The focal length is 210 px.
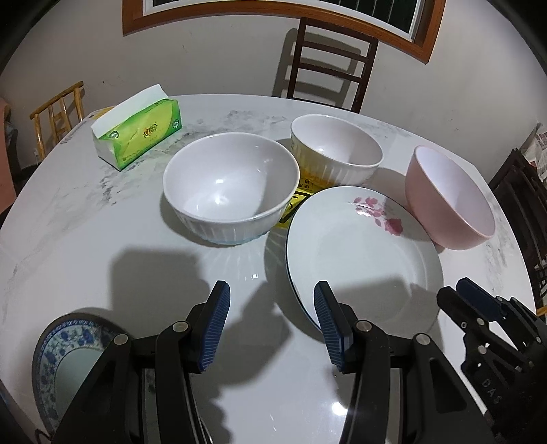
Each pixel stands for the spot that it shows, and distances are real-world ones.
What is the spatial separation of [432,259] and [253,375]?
0.693ft

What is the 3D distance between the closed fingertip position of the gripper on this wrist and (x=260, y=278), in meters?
0.051

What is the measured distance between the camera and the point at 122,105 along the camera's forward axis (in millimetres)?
209

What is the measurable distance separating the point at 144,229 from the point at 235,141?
132 millimetres

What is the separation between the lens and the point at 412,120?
918 millimetres

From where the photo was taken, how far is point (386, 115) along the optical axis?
92.5 cm

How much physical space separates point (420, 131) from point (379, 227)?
126.3 centimetres

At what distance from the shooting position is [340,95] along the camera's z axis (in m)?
0.874

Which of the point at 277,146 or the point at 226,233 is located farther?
the point at 277,146

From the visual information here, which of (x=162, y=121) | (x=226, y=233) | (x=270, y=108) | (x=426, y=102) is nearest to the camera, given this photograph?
(x=226, y=233)

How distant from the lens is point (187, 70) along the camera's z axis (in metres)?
0.733

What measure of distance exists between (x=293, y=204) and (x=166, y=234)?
140mm

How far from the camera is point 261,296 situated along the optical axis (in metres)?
0.171

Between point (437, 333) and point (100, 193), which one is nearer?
point (437, 333)

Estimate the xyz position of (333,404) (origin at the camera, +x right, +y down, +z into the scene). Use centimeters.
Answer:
(4.9, 13.8, 12.2)

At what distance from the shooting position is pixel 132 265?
0.556 feet

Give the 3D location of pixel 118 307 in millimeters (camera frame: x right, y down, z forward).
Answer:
(-140, 69, 144)

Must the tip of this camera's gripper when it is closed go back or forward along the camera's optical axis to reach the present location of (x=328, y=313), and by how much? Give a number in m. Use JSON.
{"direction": "back", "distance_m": 0.044}

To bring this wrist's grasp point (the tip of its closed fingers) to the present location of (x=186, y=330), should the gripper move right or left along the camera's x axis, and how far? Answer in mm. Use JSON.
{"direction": "left", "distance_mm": 34}

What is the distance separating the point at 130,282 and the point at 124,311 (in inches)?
1.11

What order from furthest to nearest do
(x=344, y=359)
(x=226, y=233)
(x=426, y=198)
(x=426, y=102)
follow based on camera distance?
(x=426, y=102), (x=426, y=198), (x=226, y=233), (x=344, y=359)

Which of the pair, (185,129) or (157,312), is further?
(185,129)

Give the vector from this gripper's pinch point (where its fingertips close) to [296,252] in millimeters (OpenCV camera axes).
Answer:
(20, -18, 40)

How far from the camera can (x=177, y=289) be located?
0.164 m

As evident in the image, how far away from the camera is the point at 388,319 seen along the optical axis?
16.6 centimetres

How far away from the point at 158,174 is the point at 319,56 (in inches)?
37.54

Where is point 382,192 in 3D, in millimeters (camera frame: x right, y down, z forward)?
(156, -57, 266)
